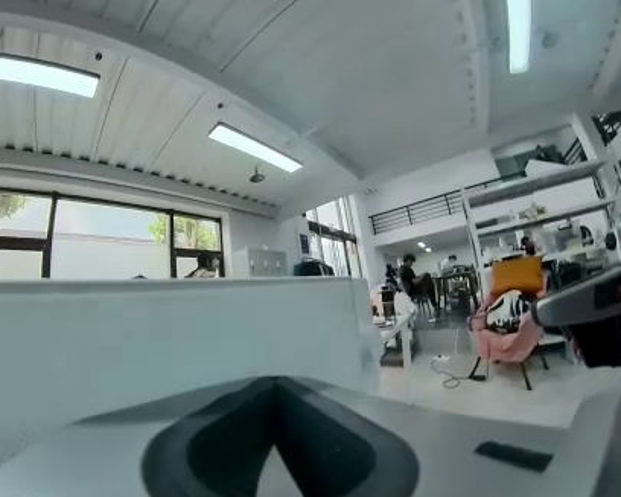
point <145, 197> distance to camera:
263.0 cm
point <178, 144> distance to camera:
228.9 cm
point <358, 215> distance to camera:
535.3 cm
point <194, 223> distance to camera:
343.4 cm
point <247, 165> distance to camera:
309.0 cm
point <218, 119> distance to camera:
212.7 cm
